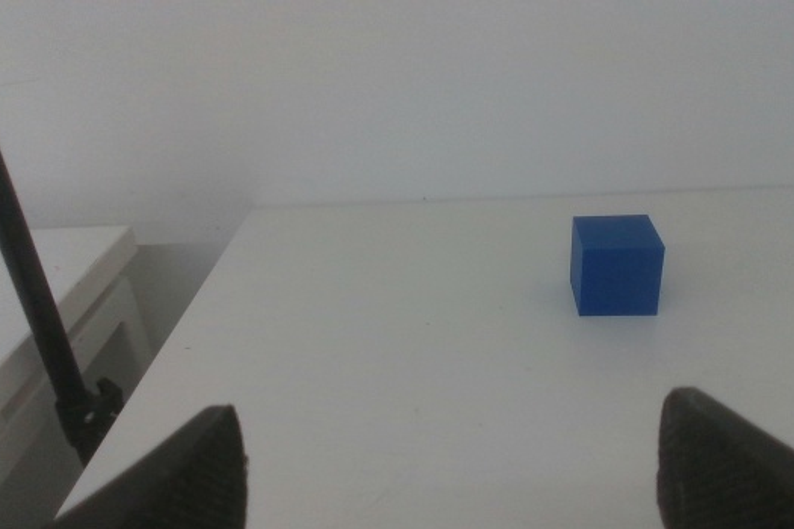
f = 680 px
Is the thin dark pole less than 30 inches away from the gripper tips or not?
yep
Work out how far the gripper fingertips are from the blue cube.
13.6 inches
